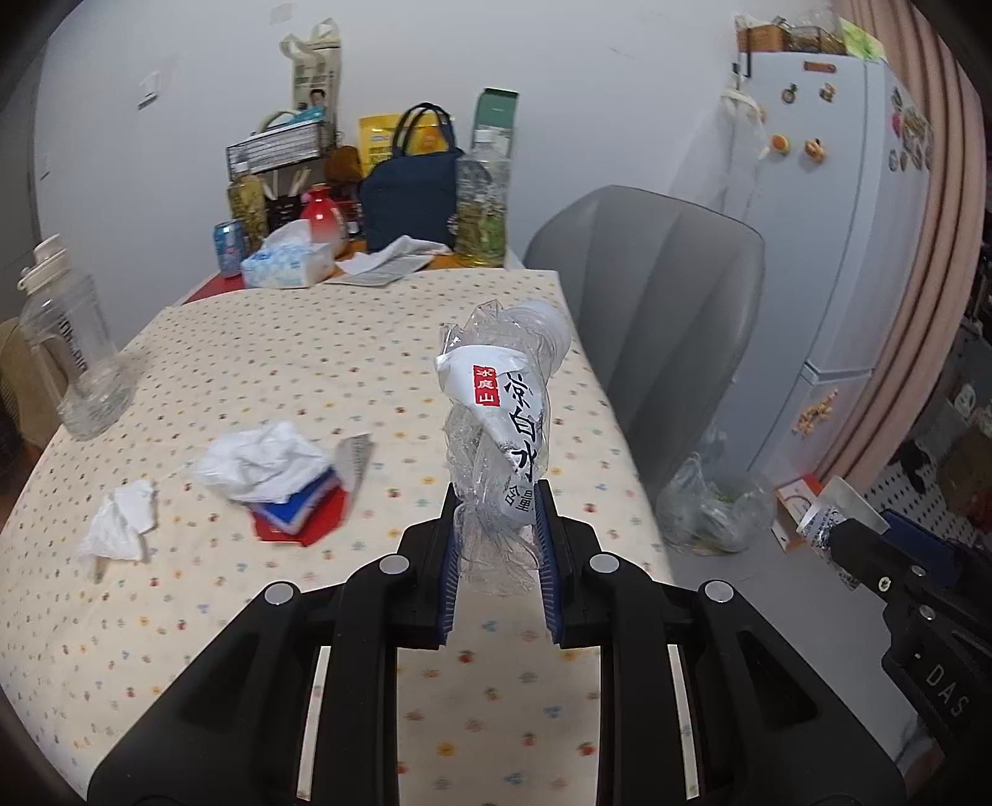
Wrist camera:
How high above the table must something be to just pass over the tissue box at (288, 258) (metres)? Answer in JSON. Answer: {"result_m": 0.092}
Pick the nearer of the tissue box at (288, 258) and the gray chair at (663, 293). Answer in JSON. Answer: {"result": "tissue box"}
